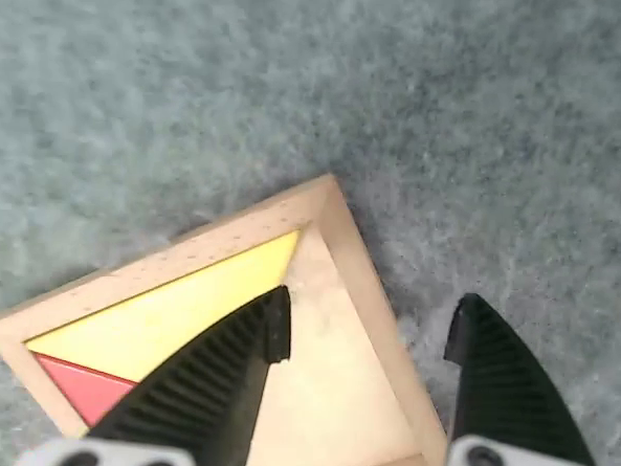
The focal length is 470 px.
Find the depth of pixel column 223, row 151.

13.7cm

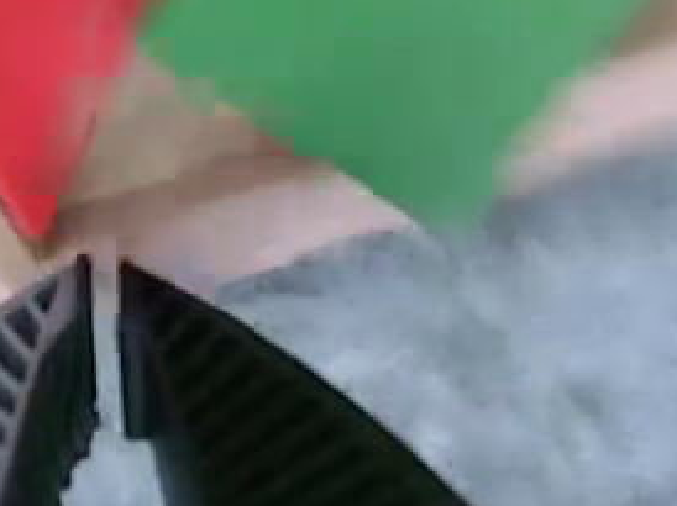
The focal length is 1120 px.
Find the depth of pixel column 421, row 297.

14.0cm

